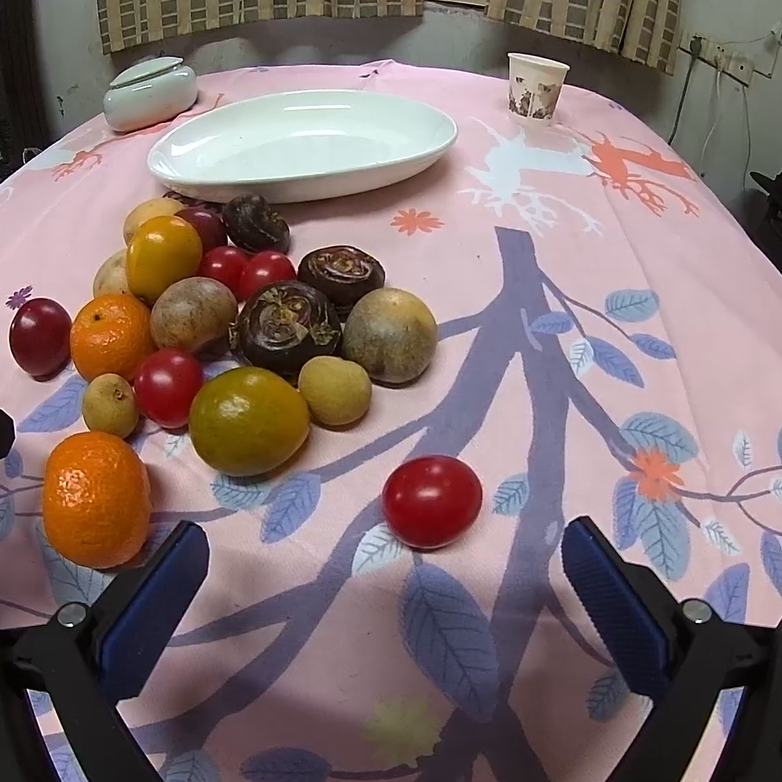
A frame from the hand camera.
Check whether the red tomato at (x=432, y=497) measures more than 2 cm from side to side. (yes/no) yes
What distance separates the paper cup from the camera? Roughly is fine. 35 cm
Could you estimate how far the white plate is from the camera? Roughly is fine. 32 cm
